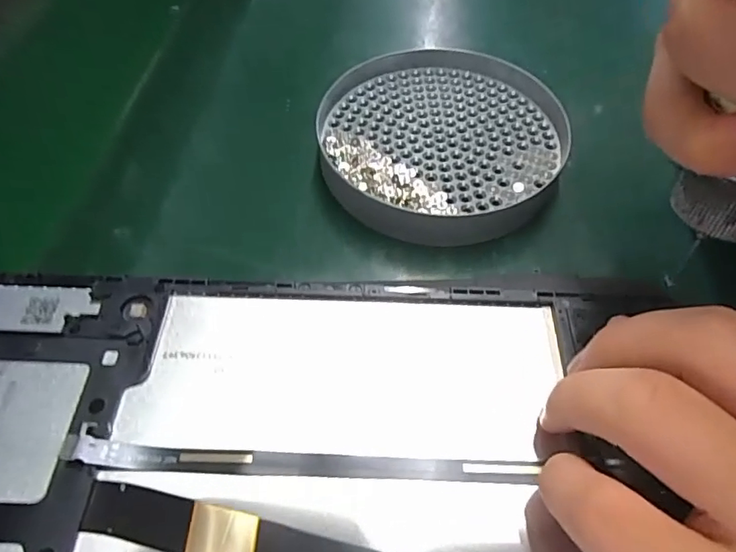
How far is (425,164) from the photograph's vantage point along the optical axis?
0.241 meters

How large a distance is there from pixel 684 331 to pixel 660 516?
0.135 feet

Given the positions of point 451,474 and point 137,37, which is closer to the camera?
point 451,474

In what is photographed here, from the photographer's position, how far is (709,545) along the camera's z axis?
10.5 centimetres

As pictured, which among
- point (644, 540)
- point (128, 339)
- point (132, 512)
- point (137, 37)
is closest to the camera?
point (644, 540)

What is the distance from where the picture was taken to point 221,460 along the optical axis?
151 mm

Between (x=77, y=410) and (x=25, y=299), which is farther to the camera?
(x=25, y=299)

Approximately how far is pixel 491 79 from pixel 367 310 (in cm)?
16.0

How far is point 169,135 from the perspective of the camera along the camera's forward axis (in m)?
0.270

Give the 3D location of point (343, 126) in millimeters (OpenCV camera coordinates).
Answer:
(-12, -72, 257)

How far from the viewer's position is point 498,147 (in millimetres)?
248

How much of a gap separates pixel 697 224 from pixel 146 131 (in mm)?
242

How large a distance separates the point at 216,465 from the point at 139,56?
16.37 inches

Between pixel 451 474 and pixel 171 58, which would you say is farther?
pixel 171 58

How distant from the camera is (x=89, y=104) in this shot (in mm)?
491

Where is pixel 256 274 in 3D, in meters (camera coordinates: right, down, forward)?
(-0.046, -0.001, 0.218)

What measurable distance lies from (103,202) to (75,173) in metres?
0.339

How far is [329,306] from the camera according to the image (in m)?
0.184

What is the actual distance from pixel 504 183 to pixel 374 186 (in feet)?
0.188

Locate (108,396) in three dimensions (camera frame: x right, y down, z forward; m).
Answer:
(-0.079, 0.036, 0.161)

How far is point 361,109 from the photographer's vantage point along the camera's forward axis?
0.866ft

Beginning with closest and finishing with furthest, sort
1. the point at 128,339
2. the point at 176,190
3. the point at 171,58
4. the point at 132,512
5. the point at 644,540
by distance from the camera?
the point at 644,540 → the point at 132,512 → the point at 128,339 → the point at 176,190 → the point at 171,58

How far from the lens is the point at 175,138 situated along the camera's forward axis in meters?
0.271
